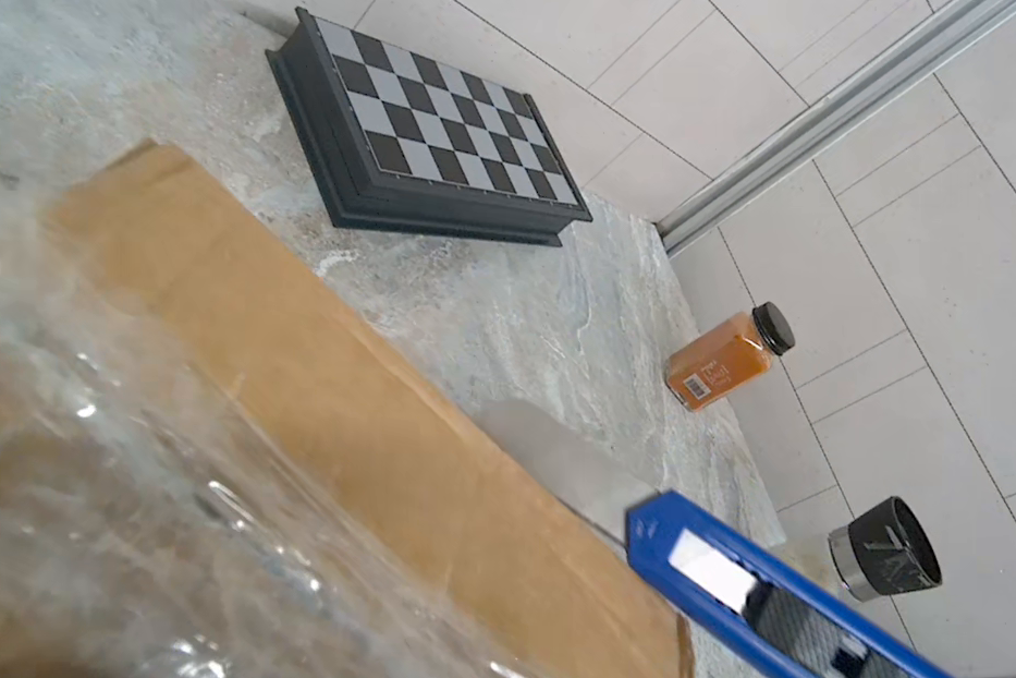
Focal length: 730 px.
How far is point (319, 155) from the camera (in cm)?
44.0
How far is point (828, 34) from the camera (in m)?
0.689
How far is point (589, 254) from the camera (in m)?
0.664
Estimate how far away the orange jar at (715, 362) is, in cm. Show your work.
True size ~ 11.3 cm
Endpoints: (670, 388), (787, 323)
Apparent size = sqrt((787 - 670)**2 + (388 - 323)**2) = 134 px
Distance = focal length * true size / apparent size = 730 * 11.3 / 134 = 61.6 cm
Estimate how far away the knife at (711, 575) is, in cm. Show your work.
True size ~ 2.5 cm
Endpoints: (686, 614), (740, 534)
Apparent size = sqrt((740 - 686)**2 + (614 - 534)**2) = 97 px
Distance = focal length * true size / apparent size = 730 * 2.5 / 97 = 18.8 cm
